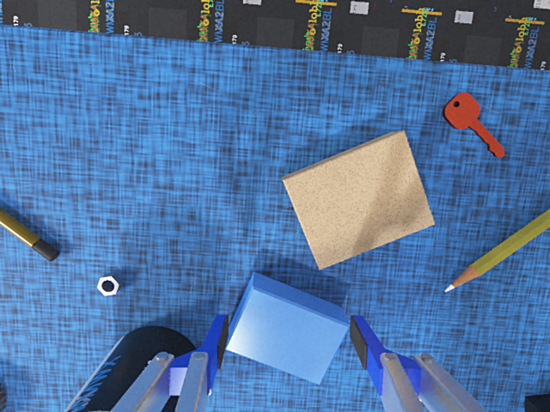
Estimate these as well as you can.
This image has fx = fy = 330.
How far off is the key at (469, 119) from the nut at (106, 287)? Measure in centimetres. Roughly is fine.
27
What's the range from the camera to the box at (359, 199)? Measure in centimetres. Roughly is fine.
20
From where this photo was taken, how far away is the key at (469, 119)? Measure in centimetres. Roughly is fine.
21
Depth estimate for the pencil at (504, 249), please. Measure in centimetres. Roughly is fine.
22
